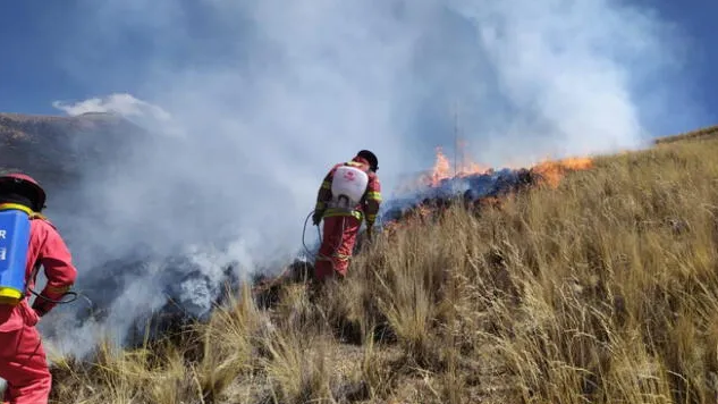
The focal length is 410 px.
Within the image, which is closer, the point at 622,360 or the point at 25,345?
the point at 622,360

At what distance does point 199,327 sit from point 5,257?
1570 mm

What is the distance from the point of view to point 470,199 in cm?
922

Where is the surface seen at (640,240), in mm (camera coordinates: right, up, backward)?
(2447, -331, -3576)

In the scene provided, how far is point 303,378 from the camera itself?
2637 mm

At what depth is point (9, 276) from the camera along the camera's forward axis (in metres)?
2.94

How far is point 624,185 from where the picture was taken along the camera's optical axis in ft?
21.0

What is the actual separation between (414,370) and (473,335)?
50 centimetres

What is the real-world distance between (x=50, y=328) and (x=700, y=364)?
7914 mm

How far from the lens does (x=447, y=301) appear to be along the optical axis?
338 centimetres

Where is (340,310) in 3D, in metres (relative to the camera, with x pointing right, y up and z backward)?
(-0.17, -1.04, -3.97)

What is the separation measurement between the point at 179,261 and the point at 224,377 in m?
5.48

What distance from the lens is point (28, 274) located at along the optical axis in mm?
3191

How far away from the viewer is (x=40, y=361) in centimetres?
319

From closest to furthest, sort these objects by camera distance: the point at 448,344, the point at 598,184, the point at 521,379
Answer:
the point at 521,379 < the point at 448,344 < the point at 598,184

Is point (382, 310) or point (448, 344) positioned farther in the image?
point (382, 310)

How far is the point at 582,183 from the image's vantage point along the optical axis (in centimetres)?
749

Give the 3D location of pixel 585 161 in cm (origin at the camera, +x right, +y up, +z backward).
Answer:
(654, 116, -1186)

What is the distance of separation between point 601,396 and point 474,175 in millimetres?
10345

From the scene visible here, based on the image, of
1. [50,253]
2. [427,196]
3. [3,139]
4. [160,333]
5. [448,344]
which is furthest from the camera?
[3,139]

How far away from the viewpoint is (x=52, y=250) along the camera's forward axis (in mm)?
3345

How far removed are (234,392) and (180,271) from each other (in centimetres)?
501

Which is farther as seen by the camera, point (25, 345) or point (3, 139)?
point (3, 139)
